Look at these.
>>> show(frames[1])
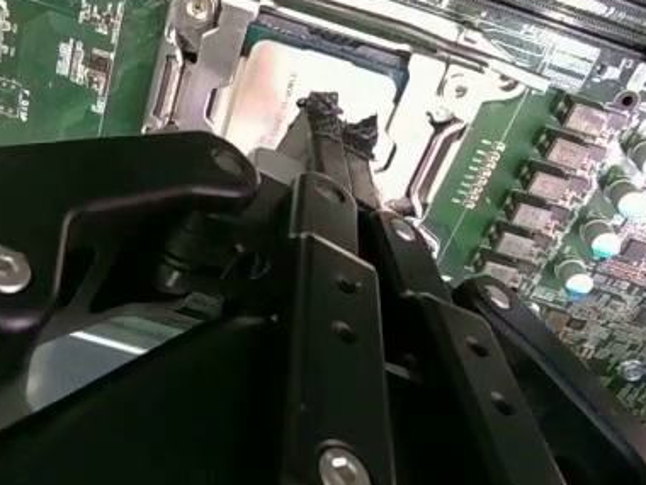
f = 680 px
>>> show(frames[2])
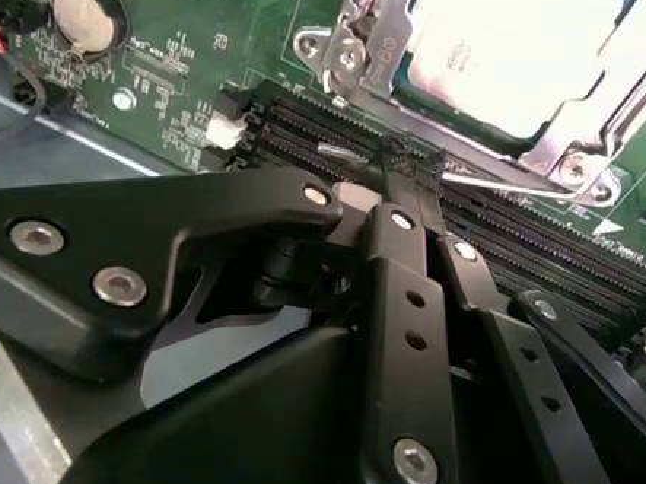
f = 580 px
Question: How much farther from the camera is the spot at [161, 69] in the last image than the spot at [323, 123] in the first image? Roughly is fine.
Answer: 0.03 m

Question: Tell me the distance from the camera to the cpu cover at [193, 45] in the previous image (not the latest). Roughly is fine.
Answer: 0.17 m

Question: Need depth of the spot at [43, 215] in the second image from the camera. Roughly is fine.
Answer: 0.08 m

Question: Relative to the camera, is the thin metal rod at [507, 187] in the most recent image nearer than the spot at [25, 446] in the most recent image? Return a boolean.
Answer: false

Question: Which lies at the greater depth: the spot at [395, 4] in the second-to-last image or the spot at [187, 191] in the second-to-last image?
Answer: the spot at [395, 4] in the second-to-last image

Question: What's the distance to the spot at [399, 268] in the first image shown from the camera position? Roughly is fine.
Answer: 0.11 m

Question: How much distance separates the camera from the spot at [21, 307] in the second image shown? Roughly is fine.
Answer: 0.07 m

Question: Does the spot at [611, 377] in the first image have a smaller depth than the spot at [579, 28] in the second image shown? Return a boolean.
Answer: false

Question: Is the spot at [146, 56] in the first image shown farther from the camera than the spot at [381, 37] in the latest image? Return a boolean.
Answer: true

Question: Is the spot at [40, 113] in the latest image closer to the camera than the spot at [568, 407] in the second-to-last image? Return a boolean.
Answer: false

